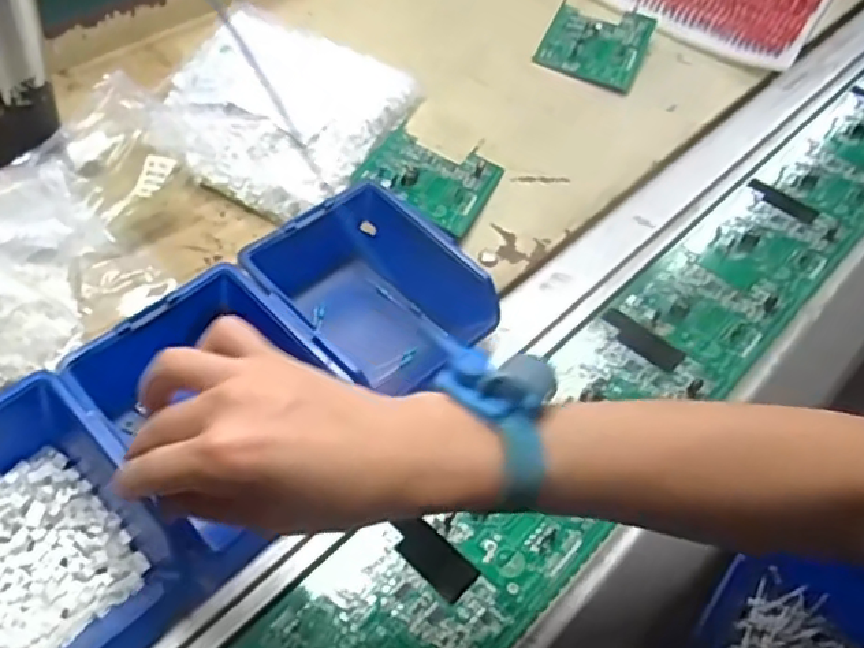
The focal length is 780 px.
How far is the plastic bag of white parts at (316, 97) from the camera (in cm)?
64.6
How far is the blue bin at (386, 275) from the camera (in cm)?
51.0
